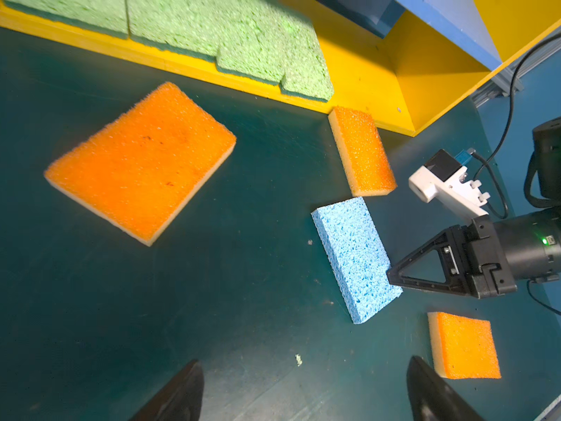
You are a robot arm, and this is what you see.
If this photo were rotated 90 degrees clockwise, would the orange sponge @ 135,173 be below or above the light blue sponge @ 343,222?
above
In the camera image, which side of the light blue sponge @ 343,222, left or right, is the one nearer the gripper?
left
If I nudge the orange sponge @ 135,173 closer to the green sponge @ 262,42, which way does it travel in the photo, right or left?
right
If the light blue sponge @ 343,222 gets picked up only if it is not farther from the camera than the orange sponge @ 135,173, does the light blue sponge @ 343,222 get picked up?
no
